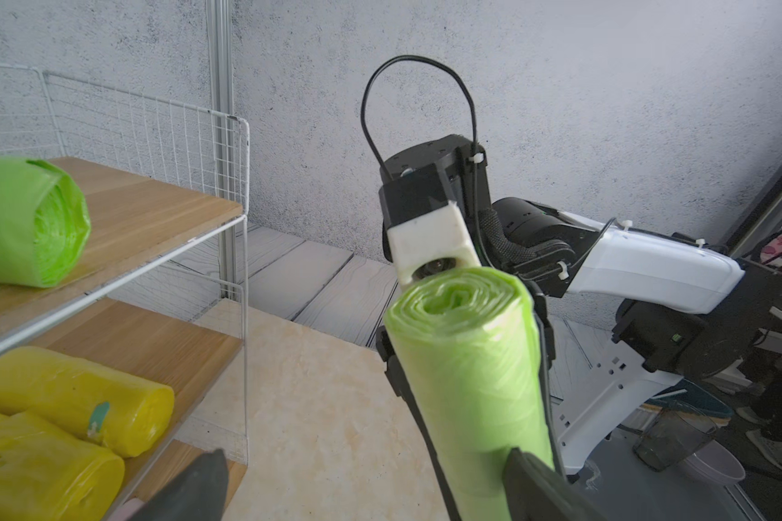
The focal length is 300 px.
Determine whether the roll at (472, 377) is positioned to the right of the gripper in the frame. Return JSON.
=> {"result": true}
